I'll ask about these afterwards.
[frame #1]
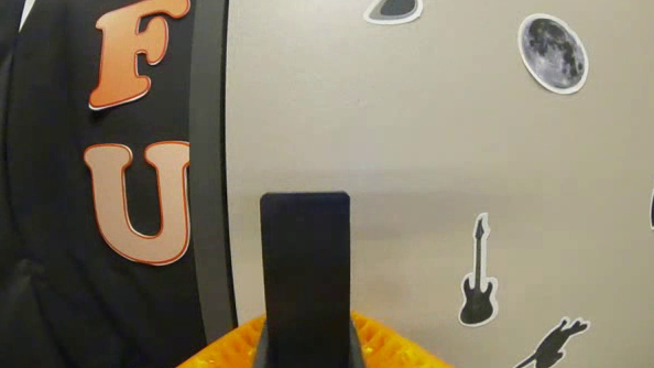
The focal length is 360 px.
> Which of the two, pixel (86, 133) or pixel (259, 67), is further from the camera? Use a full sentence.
When pixel (86, 133) and pixel (259, 67) are compared by camera distance, the farther is pixel (86, 133).
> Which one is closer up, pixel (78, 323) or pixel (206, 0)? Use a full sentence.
Of pixel (78, 323) and pixel (206, 0), the lower depth value goes to pixel (206, 0).
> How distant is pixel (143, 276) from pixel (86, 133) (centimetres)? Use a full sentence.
distance from pixel (86, 133) to pixel (143, 276) is roughly 40 cm
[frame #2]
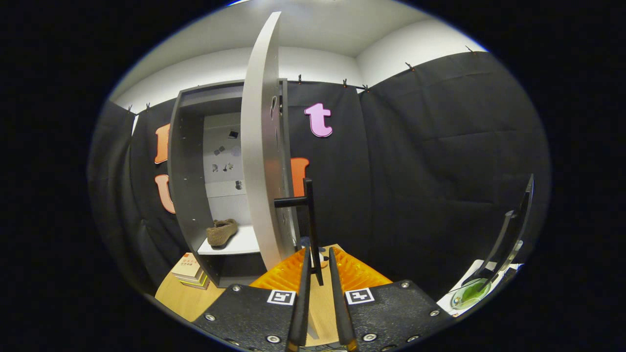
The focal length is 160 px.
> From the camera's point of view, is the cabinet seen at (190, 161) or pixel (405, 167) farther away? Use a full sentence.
Between pixel (405, 167) and the cabinet seen at (190, 161), the more distant from the lens is pixel (405, 167).
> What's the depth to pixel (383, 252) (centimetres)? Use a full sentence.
The scene depth at pixel (383, 252) is 94 cm.
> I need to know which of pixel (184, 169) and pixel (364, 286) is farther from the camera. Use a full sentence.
Seen from the camera, of pixel (184, 169) and pixel (364, 286) the further one is pixel (184, 169).
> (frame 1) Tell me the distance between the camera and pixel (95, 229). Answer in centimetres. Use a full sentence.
In camera coordinates, pixel (95, 229) has a depth of 70 cm.
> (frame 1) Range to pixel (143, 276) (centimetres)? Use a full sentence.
Looking through the camera, pixel (143, 276) is about 70 cm away.
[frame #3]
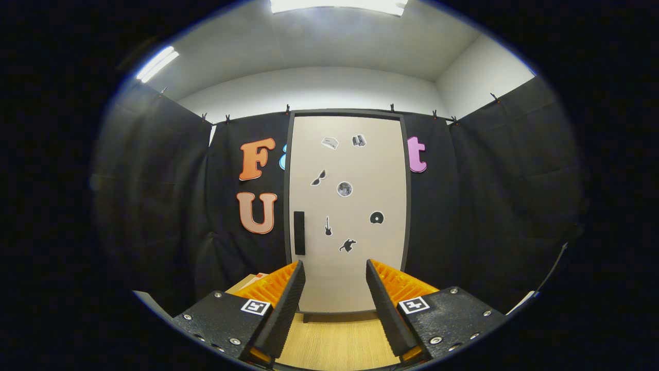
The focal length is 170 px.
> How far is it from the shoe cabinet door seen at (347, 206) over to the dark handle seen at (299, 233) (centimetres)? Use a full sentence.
Measured in 3D, the distance from the shoe cabinet door seen at (347, 206) to the dark handle seen at (299, 233) is 16 cm.
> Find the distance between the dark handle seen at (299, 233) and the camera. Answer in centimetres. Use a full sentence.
Along the camera's viewing axis, the dark handle seen at (299, 233) is 44 cm out.
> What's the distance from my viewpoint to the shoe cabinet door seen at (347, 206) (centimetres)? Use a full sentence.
In this image, the depth of the shoe cabinet door seen at (347, 206) is roughly 45 cm.
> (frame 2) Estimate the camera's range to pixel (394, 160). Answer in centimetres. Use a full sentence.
The distance from the camera to pixel (394, 160) is 85 cm.
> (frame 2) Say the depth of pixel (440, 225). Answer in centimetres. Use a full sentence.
The distance from the camera to pixel (440, 225) comes out to 62 cm.
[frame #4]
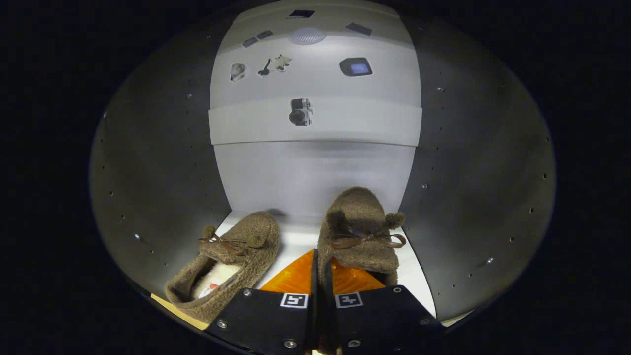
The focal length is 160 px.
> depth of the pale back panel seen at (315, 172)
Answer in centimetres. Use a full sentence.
The pale back panel seen at (315, 172) sits 24 cm from the camera.
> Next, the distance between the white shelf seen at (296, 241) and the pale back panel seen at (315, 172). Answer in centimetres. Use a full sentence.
The white shelf seen at (296, 241) and the pale back panel seen at (315, 172) are 12 cm apart.
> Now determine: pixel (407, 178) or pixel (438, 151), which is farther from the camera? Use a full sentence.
As for pixel (407, 178) and pixel (438, 151), the farther away is pixel (407, 178).
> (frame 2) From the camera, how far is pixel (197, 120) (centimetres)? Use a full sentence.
Measured from the camera, pixel (197, 120) is 46 cm away.
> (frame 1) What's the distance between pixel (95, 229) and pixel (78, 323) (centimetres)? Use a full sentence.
The vector from pixel (95, 229) to pixel (78, 323) has a length of 30 cm.
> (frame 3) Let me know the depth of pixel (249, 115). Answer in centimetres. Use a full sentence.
Relative to the camera, pixel (249, 115) sits at a depth of 106 cm.
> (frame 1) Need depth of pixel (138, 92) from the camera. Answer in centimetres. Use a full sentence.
As far as I can tell, pixel (138, 92) is 68 cm from the camera.
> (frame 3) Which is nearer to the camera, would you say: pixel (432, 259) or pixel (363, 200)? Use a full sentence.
Depth-wise, of pixel (432, 259) and pixel (363, 200), the nearer is pixel (363, 200).
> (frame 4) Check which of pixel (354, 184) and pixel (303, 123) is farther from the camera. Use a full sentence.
In terms of distance to the camera, between pixel (354, 184) and pixel (303, 123) the larger belongs to pixel (354, 184).
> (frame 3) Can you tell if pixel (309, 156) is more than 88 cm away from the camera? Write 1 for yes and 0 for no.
0
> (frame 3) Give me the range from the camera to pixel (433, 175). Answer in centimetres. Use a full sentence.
The estimated depth of pixel (433, 175) from the camera is 92 cm.
